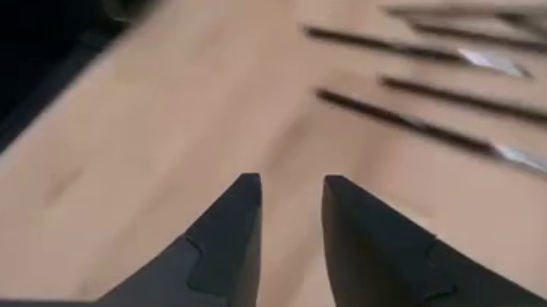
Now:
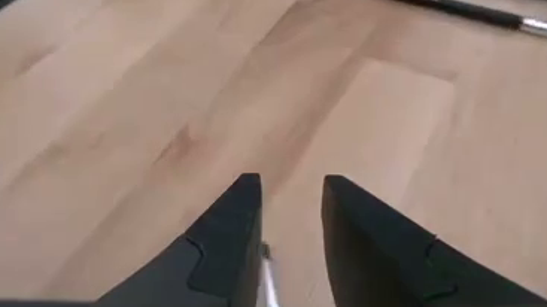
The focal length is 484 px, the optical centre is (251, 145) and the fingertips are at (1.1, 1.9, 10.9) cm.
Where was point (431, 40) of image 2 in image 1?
[411, 168]
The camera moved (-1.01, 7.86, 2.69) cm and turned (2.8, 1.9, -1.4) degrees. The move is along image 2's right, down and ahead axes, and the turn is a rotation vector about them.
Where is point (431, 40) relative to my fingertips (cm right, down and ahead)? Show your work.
Match in image 1: (411, 168)
Lens distortion: small
Without the rotation = (411, 168) rotated by (-2.8, -1.9, 1.4) degrees = (393, 195)
Disparity in y = 195 − 40 = 155 px
Pixels from centre = 195 − 145 = 50 px
Depth = (focal length × move down − pixels from centre × move ahead) ÷ disparity = (484 × 7.86 − 50 × 2.69) ÷ 155 = (3804.24 − 134.5) ÷ 155 = 3669.74 ÷ 155 = 23.7 cm
Right of the camera = (x − centre x) × depth ÷ focal length = (431 − 251) × 23.7 ÷ 484 = 8.8 cm
Down from the camera = (y − centre y) × depth ÷ focal length = (40 − 145) × 23.7 ÷ 484 = -5.1 cm
From the fingertips = (right, down, depth) − fingertips = (8.8, -5.1, 23.7) − (1.1, 1.9, 10.9) = (7.7, -7.0, 12.8) cm
If I closed now, would that point be between the fingertips? no
